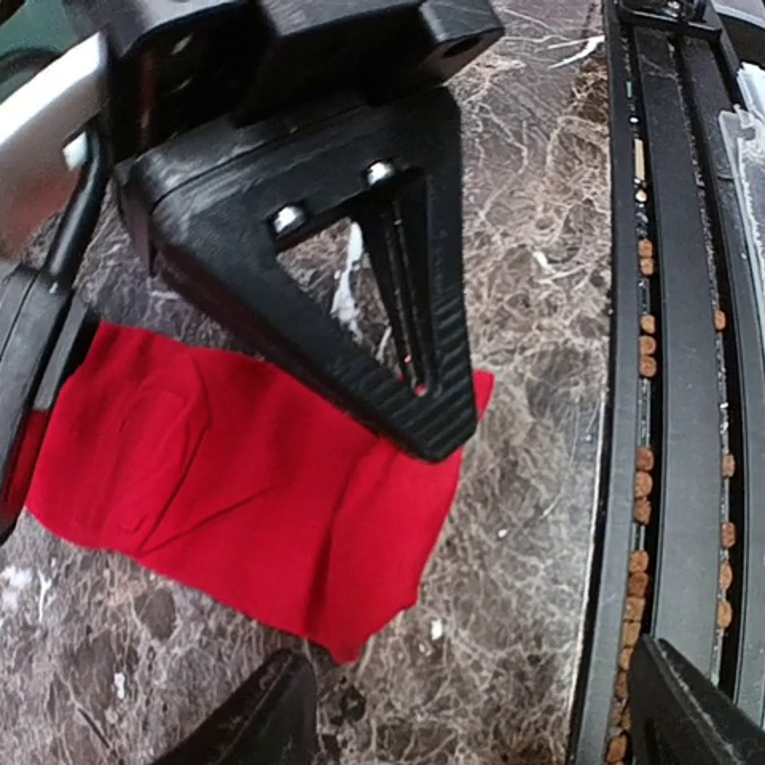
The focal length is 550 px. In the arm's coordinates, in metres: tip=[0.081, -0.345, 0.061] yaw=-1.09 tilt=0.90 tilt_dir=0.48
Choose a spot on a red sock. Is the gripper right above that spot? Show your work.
Red sock: at (192, 461)
Spot straight below the gripper: (470, 663)
Offset right in the picture ≈ -0.088 m
Offset up in the picture ≈ 0.057 m
Picture right, in the arm's axes = (cos(yaw), sin(yaw)) = (cos(-1.09), sin(-1.09)) = (0.462, -0.887)
Picture up, in the arm's axes = (-sin(yaw), cos(yaw)) = (0.887, 0.462)
Move = offset right × picture right + offset up × picture up = -0.088 × (0.462, -0.887) + 0.057 × (0.887, 0.462) = (0.010, 0.104) m
New position = tip + move = (0.081, -0.345) + (0.010, 0.104) = (0.091, -0.241) m
Distance to move = √(0.010² + 0.104²) = 0.104 m
Lined up (within 0.02 m)? 0.104 ≥ 0.02, so no
